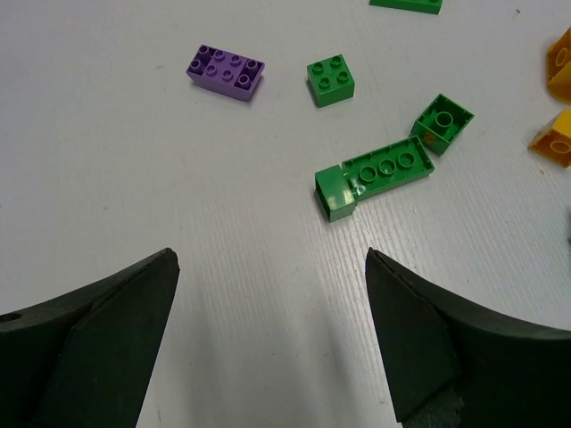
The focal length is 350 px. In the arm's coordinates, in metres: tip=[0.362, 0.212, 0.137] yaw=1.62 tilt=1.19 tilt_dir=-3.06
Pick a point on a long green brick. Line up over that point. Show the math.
Long green brick: at (366, 176)
Where the gripper would land: (290, 288)
Gap right in the picture ≈ 0.061 m
Gap up in the picture ≈ 0.086 m
Picture right, in the arm's axes = (cos(yaw), sin(yaw)) = (cos(1.62), sin(1.62)) = (-0.049, 0.999)
Picture up, in the arm's axes = (-sin(yaw), cos(yaw)) = (-0.999, -0.049)
Move = gap right · picture right + gap up · picture up = 0.061 · (-0.049, 0.999) + 0.086 · (-0.999, -0.049) = (-0.089, 0.057) m
New position = tip + move = (0.362, 0.212) + (-0.089, 0.057) = (0.273, 0.269) m
Length of the move = √((-0.089)² + 0.057²) = 0.106 m
Lined up before the move (within 0.02 m)? 0.106 ≥ 0.02, so no
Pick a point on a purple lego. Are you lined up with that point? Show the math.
Purple lego: at (227, 73)
Where the gripper would land: (290, 288)
Gap right in the picture ≈ -0.053 m
Gap up in the picture ≈ 0.182 m
Picture right, in the arm's axes = (cos(yaw), sin(yaw)) = (cos(1.62), sin(1.62)) = (-0.049, 0.999)
Picture up, in the arm's axes = (-sin(yaw), cos(yaw)) = (-0.999, -0.049)
Move = gap right · picture right + gap up · picture up = -0.053 · (-0.049, 0.999) + 0.182 · (-0.999, -0.049) = (-0.179, -0.062) m
New position = tip + move = (0.362, 0.212) + (-0.179, -0.062) = (0.183, 0.150) m
Length of the move = √((-0.179)² + (-0.062)²) = 0.189 m
Lined up (within 0.02 m)? 0.189 ≥ 0.02, so no
